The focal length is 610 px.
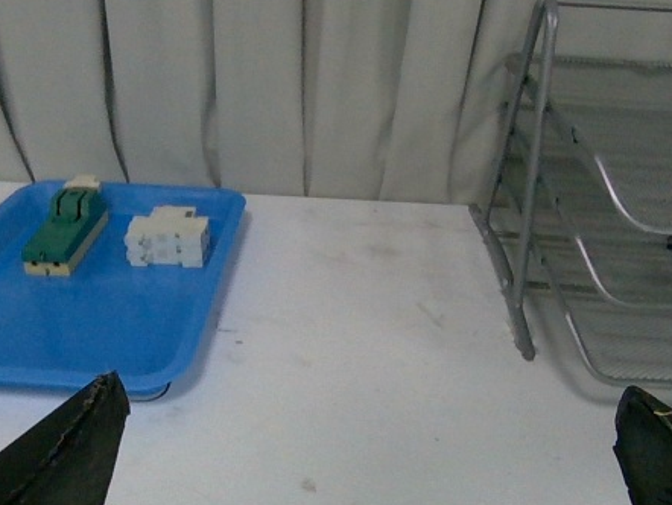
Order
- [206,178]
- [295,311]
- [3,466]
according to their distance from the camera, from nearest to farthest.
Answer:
[3,466]
[295,311]
[206,178]

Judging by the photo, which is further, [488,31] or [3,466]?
[488,31]

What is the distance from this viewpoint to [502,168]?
0.701 meters

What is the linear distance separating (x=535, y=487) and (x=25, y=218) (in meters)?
0.588

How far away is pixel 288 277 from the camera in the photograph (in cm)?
61.2

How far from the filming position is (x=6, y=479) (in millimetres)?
71

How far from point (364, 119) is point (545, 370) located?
350 millimetres

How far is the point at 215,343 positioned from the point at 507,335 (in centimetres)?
25.7

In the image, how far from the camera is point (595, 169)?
16.47 inches

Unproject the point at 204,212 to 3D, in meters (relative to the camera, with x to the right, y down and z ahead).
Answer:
(-0.153, -0.047, 0.701)

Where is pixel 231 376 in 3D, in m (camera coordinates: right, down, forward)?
(-0.084, 0.100, 0.485)

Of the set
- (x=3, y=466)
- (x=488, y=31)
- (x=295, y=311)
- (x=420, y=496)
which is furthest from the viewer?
(x=488, y=31)

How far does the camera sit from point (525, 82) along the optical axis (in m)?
0.623

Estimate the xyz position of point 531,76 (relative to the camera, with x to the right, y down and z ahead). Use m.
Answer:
(0.194, -0.175, 0.612)

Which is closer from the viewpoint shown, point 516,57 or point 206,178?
point 516,57

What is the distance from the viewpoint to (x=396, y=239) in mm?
693

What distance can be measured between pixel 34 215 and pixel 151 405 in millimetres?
356

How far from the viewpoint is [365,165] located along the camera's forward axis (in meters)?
0.740

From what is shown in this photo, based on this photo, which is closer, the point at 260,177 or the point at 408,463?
the point at 408,463

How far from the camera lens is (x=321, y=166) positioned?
739 millimetres

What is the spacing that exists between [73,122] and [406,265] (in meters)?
0.422

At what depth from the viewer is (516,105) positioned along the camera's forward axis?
2.090 feet

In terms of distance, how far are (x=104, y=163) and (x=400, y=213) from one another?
0.369 m
